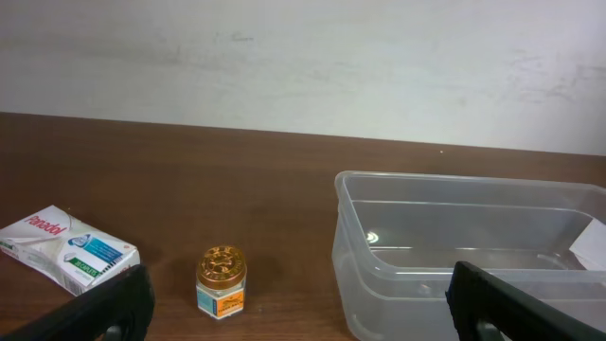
| the spot at pixel 281,322 camera depth (cm) | 27 |
| the spot at pixel 227,26 range from camera (cm) | 53 |
| the spot at pixel 456,31 camera depth (cm) | 57 |
| depth of the spot at pixel 170,27 (cm) | 52 |
| depth reading for the spot at pixel 78,104 (cm) | 57 |
